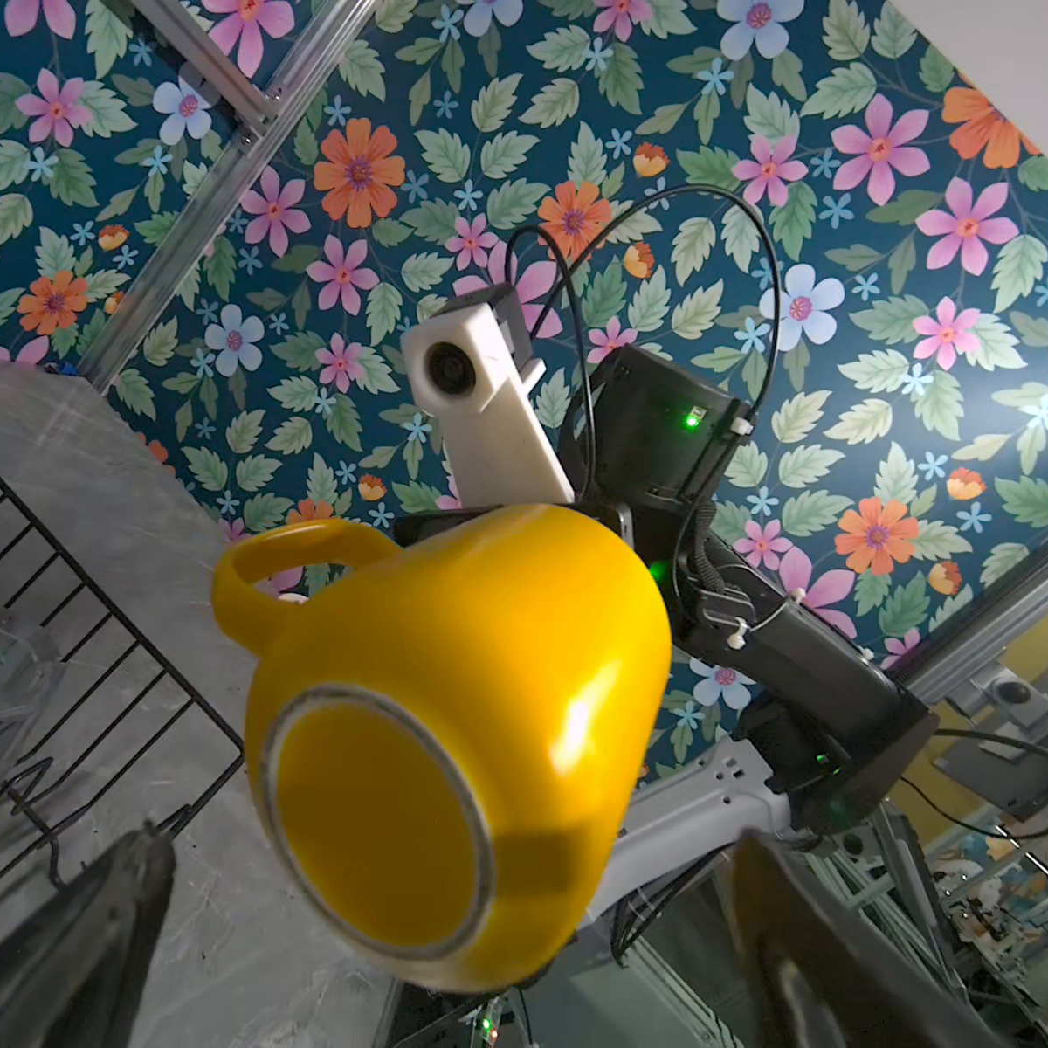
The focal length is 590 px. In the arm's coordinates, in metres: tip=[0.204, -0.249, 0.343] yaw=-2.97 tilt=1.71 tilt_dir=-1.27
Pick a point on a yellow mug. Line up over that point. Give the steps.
Yellow mug: pixel (444, 727)
Going straight down, the gripper lands: below the picture
Offset right in the picture ≈ -0.013 m
Offset up in the picture ≈ 0.009 m
Picture right, in the arm's axes = (cos(yaw), sin(yaw)) = (cos(-2.97), sin(-2.97)) = (-0.985, -0.171)
Picture up, in the arm's axes = (-sin(yaw), cos(yaw)) = (0.171, -0.985)
Move = offset right · picture right + offset up · picture up = -0.013 · (-0.985, -0.171) + 0.009 · (0.171, -0.985) = (0.014, -0.007) m
New position = tip + move = (0.204, -0.249) + (0.014, -0.007) = (0.218, -0.256) m
Length of the move = √(0.014² + (-0.007)²) = 0.016 m
Lined up before moving (within 0.02 m)? 0.016 < 0.02, so yes
